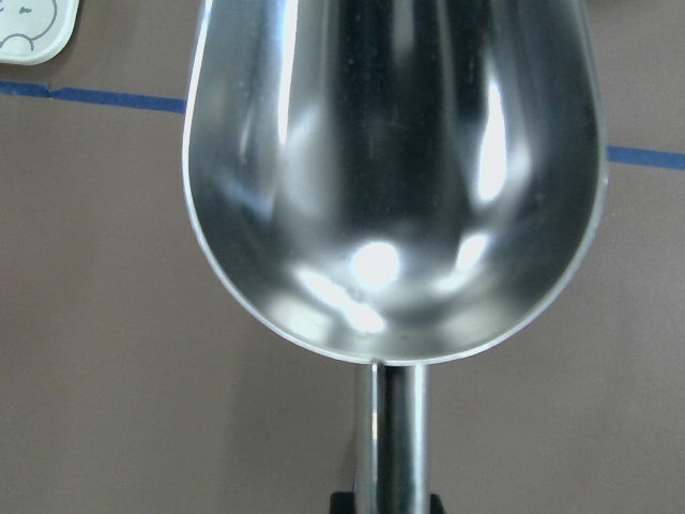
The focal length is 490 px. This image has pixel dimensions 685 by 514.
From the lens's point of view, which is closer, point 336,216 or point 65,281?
point 336,216

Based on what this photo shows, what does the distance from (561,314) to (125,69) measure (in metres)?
0.339

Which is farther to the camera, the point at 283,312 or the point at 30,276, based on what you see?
the point at 30,276

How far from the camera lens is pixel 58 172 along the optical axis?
35.2cm

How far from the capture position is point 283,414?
320 millimetres

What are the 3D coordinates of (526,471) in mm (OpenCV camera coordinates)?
(111, 131, 300)

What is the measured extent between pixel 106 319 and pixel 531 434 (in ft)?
0.940

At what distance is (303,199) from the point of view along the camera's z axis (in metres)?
0.150

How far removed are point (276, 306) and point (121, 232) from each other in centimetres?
24.6

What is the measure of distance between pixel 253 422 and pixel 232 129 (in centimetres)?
22.9

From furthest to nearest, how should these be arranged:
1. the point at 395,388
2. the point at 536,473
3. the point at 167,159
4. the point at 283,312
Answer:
the point at 167,159, the point at 536,473, the point at 283,312, the point at 395,388

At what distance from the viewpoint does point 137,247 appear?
34.1 cm

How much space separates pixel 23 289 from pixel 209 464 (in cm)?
18.0

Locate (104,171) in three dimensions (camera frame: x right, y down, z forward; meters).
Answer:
(-0.168, -0.059, 0.348)

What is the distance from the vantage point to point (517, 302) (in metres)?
0.139

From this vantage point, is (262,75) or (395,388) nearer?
(395,388)

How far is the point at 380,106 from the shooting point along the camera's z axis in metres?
0.152

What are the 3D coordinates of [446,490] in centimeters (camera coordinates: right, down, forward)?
(6.3, 14.5, 30.4)

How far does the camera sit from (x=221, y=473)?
0.321m

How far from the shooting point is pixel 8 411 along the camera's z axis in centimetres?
34.2

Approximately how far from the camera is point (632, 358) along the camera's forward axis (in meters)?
0.298

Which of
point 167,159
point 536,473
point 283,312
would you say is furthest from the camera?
point 167,159

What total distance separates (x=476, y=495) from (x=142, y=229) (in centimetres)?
27.7
